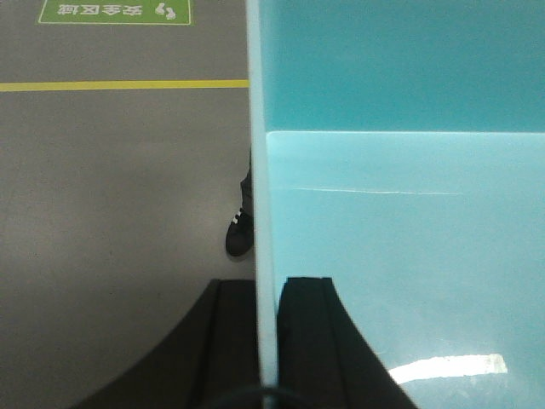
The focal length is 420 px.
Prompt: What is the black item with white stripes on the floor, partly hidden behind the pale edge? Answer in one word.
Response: Shoe

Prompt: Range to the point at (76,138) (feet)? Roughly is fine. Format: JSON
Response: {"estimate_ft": 5}

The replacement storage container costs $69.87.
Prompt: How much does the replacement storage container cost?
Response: The replacement storage container costs $69.87.

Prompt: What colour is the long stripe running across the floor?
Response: Yellow

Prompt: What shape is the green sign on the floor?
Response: The green sign looks rectangular.

